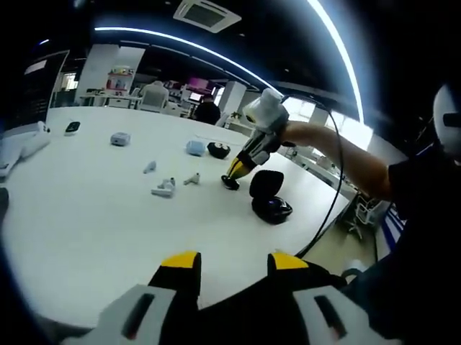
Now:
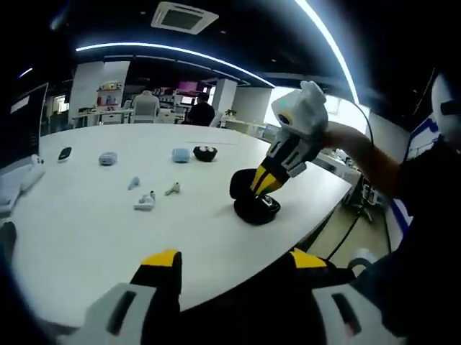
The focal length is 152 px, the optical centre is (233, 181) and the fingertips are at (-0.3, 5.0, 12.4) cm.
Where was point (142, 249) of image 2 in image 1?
[160, 238]
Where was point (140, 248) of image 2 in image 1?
[158, 238]
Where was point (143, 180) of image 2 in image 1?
[159, 166]
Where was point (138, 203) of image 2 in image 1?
[157, 188]
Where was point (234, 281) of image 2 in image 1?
[250, 280]
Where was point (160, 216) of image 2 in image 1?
[179, 205]
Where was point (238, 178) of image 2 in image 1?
[260, 177]
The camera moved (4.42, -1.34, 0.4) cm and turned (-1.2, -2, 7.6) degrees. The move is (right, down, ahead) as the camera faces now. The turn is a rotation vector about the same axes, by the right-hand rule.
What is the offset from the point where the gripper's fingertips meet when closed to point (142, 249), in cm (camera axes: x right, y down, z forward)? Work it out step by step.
In image 1: (160, 238)
Lens distortion: too large to triangulate
Depth by eye ≈ 14.2 cm
Right of the camera ≈ -10.7 cm
Down from the camera ≈ 7.9 cm
Offset = (right, down, depth) − fingertips = (-10.7, 7.9, 14.2) − (-0.3, 5.0, 12.4) = (-10.4, 2.9, 1.8) cm
Between the fingers? no
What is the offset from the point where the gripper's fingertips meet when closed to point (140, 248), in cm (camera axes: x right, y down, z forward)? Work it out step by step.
In image 1: (158, 238)
Lens distortion: too large to triangulate
Depth by eye ≈ 14.2 cm
Right of the camera ≈ -10.9 cm
Down from the camera ≈ 7.9 cm
Offset = (right, down, depth) − fingertips = (-10.9, 7.9, 14.2) − (-0.3, 5.0, 12.4) = (-10.6, 2.9, 1.8) cm
Between the fingers? no
